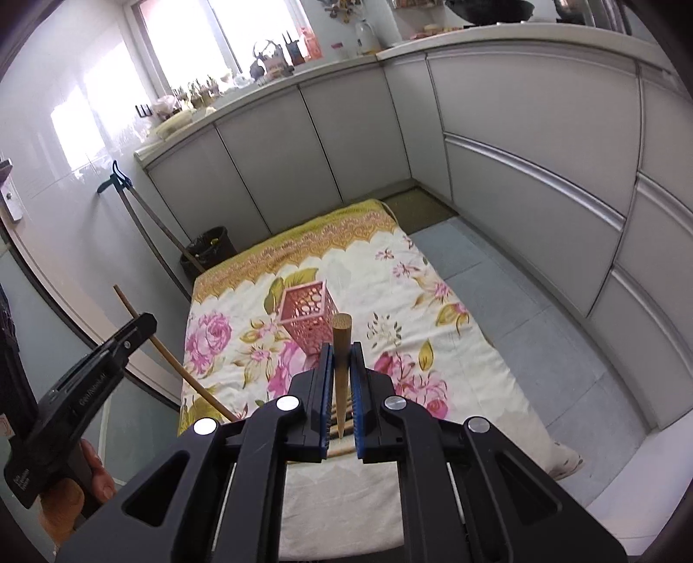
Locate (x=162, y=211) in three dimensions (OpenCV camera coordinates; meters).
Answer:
(-0.842, -0.349, 1.012)

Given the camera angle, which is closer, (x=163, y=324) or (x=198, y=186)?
(x=163, y=324)

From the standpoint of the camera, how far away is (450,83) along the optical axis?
61.9cm

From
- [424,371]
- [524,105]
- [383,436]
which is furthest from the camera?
[524,105]

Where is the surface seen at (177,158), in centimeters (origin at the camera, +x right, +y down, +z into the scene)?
(-75.1, -58.5, 94.7)

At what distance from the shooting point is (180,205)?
1092mm

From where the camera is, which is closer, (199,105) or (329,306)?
(329,306)

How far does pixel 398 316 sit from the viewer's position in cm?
45.9

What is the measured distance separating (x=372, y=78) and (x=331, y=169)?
50.8 cm

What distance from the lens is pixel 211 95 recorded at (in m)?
1.226

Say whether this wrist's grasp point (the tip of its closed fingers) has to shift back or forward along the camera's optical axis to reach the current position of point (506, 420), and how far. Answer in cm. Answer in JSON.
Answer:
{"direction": "forward", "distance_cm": 13.8}

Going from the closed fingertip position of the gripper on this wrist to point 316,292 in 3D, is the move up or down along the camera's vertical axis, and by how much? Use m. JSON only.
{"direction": "up", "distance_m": 0.027}

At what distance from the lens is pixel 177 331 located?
0.857m

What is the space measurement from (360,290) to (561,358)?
611mm

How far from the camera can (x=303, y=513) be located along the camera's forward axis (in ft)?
0.850

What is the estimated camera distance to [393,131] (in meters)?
1.150

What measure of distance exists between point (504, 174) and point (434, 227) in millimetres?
483

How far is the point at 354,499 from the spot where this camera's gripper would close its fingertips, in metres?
0.274

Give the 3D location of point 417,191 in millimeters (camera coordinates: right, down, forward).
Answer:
(421, -523, 1370)

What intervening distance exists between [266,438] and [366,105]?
132.6 centimetres

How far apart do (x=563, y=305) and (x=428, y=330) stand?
0.610 m

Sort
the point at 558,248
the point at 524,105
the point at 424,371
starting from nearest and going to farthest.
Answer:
1. the point at 424,371
2. the point at 524,105
3. the point at 558,248

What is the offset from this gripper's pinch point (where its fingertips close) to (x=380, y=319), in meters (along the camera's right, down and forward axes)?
(0.067, 0.023, 0.338)

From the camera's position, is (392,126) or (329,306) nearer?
(329,306)

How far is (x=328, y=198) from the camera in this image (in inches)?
51.39

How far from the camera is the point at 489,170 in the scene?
701mm

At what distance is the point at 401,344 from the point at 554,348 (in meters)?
0.542
